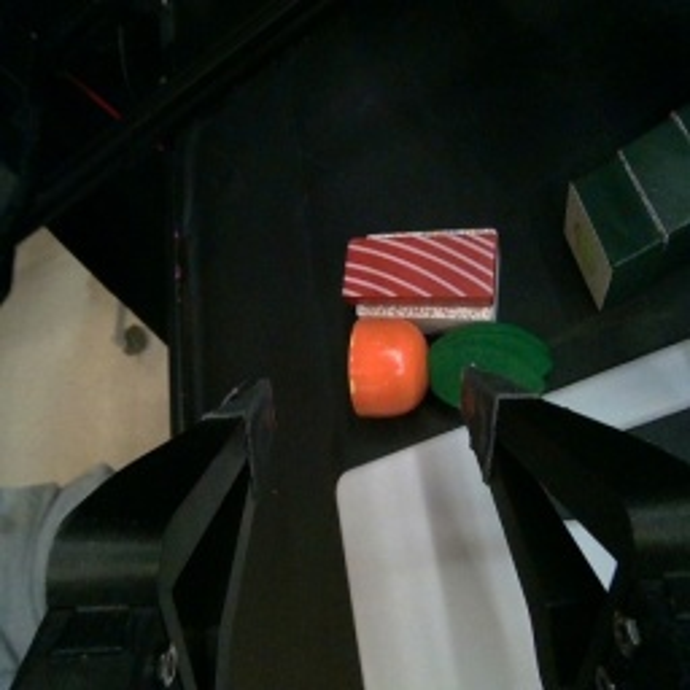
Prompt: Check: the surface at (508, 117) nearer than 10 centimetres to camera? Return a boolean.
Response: false

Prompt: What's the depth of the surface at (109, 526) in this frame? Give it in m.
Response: 0.074

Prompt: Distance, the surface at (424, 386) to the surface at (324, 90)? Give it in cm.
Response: 19.7

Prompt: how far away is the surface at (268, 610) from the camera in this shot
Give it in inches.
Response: 8.8

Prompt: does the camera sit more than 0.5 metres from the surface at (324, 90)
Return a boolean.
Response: false

